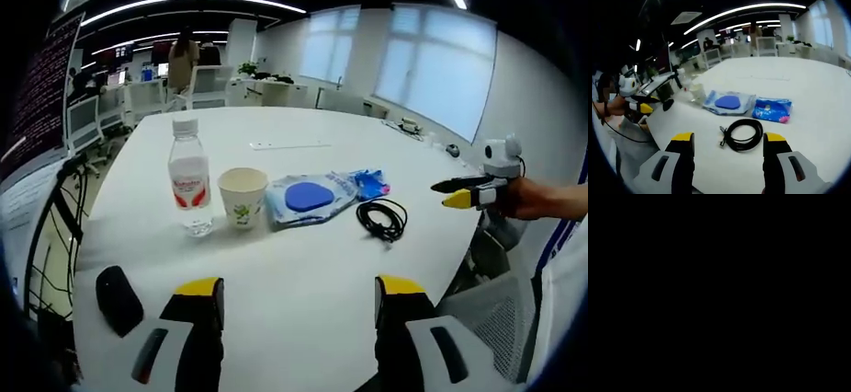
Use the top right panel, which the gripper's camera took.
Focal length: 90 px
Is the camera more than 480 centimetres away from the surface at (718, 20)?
No.
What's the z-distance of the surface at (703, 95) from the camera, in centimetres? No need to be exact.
Approximately 40 centimetres.
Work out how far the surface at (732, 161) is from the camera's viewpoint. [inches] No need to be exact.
Estimated at 7 inches.
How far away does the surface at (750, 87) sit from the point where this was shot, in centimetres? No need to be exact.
43 centimetres, roughly.
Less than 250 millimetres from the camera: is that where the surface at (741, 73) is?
No.
